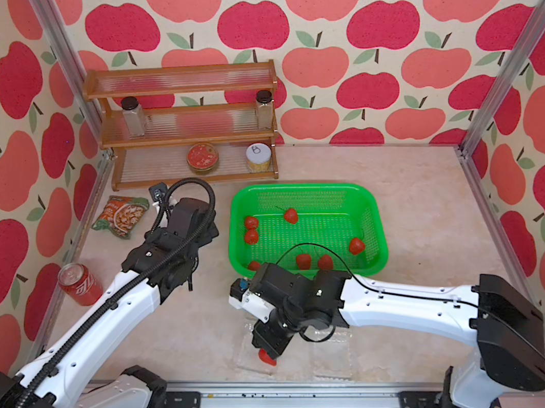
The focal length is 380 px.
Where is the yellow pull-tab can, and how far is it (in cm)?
(259, 155), 112.5 cm
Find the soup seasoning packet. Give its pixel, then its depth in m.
(121, 215), 1.042 m
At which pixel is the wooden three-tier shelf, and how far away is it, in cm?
(187, 123), 118.4 cm
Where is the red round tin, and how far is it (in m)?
(201, 158), 1.140 m
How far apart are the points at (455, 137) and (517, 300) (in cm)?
88.4
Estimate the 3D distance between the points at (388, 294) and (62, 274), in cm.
69.7
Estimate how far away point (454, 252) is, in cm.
100.8
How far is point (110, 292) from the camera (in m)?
0.51
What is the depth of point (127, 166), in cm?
118.3
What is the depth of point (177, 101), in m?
1.15
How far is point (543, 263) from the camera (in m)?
0.93
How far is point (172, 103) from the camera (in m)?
1.15
